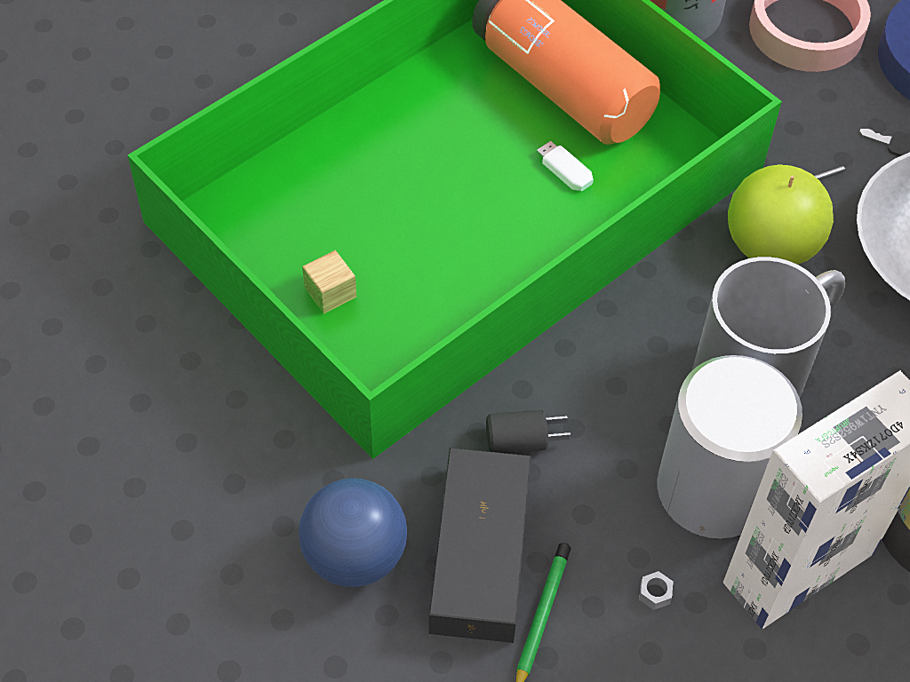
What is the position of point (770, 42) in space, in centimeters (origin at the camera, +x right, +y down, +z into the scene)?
(24.7, -23.4, 122.9)

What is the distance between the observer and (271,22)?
1.252 m

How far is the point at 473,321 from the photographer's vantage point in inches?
39.61

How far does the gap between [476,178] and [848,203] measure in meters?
0.275

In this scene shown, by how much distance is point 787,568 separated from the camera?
90.1 centimetres

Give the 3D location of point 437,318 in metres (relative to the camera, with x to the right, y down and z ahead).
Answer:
(-0.012, -0.016, 1.094)

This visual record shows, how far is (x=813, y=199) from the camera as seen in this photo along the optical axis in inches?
42.56

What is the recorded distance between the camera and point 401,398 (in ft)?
3.289

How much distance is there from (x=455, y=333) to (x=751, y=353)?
0.187m

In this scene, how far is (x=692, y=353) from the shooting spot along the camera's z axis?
1.085 meters

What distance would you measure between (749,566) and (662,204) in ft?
0.899

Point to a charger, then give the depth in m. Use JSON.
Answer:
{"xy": [522, 431], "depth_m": 1.022}

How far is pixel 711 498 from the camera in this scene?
961mm

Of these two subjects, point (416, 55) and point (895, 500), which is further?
point (416, 55)

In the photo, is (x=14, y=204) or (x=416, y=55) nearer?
(x=14, y=204)

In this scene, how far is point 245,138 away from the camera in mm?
1150

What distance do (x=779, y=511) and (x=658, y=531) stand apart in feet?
0.478

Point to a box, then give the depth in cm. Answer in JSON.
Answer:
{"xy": [824, 503], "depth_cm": 83.8}

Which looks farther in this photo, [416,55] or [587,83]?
[416,55]
